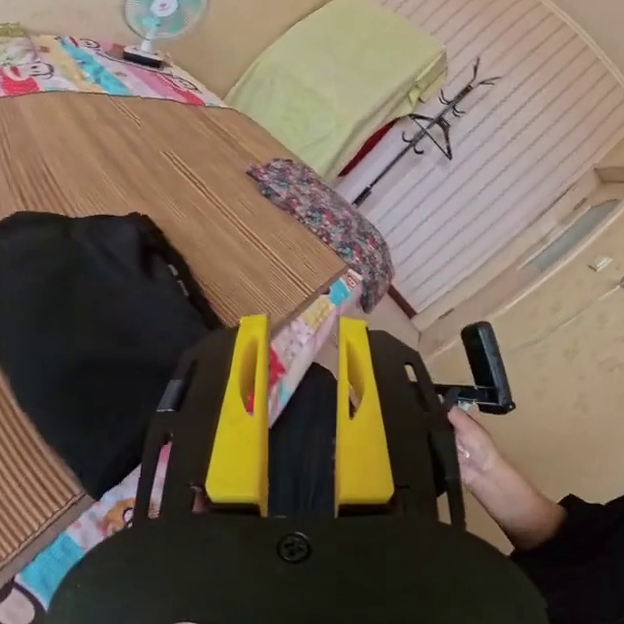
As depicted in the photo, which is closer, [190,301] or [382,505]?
[382,505]

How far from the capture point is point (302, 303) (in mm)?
469

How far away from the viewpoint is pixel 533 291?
1150mm

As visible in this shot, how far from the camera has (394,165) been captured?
1891 millimetres

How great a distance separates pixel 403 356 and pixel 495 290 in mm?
2110

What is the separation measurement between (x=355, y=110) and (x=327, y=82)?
10.36 inches

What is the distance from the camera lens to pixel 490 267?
1988 mm

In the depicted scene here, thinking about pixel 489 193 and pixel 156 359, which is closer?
pixel 156 359

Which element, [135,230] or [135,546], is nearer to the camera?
[135,546]

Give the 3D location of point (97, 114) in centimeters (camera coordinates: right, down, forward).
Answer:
(-44.7, -42.2, 41.7)

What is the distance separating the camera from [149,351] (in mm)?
236

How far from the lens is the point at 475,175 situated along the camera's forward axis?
1764mm

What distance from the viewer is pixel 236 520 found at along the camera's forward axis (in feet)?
0.156

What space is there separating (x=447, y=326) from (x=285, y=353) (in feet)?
6.490

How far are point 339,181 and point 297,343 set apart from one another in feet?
6.429

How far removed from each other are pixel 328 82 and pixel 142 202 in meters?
1.700

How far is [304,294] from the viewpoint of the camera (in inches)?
19.22

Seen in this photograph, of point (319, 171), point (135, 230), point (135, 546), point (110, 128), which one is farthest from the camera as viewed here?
point (319, 171)

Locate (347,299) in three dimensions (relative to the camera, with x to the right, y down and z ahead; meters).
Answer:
(0.073, -0.025, 0.590)

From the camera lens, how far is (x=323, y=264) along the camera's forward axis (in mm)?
601

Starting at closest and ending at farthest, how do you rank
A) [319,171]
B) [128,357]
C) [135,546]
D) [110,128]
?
[135,546], [128,357], [110,128], [319,171]

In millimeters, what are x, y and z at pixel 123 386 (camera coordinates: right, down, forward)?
(-157, 61, 205)

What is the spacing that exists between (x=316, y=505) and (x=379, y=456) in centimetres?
26.7
